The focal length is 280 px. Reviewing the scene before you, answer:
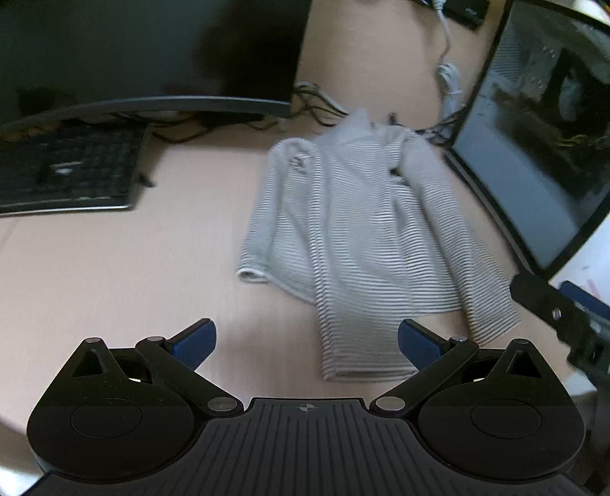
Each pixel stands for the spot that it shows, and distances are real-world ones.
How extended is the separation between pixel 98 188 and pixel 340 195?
276 mm

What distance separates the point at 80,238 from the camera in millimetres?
226

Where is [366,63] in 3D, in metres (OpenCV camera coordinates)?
(0.108, -0.339, 0.426)

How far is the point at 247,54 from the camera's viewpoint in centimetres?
23.2

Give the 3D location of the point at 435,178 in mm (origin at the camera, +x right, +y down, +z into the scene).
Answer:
(180, -101, 363)

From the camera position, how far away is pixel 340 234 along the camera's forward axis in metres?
0.303

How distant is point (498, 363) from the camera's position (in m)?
0.068

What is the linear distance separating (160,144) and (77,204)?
0.171m

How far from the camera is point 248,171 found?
34.7cm

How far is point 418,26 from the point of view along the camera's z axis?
368 millimetres

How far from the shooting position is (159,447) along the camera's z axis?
41mm

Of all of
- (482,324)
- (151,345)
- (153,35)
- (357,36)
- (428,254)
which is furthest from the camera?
(357,36)

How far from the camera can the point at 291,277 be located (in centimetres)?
24.8

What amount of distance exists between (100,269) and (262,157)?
9.98 inches

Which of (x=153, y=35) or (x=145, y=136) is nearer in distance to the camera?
(x=153, y=35)

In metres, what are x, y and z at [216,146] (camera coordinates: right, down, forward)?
(-0.129, -0.149, 0.374)

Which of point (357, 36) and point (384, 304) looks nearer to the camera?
point (384, 304)

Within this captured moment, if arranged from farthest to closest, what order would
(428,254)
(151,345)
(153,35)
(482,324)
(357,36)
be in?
(357,36) → (428,254) → (482,324) → (153,35) → (151,345)

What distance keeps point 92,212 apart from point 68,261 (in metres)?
0.070

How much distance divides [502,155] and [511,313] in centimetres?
27.5

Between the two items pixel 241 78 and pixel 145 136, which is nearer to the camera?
pixel 241 78

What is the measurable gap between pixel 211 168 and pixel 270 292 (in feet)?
0.632

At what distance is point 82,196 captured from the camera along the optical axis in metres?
0.226
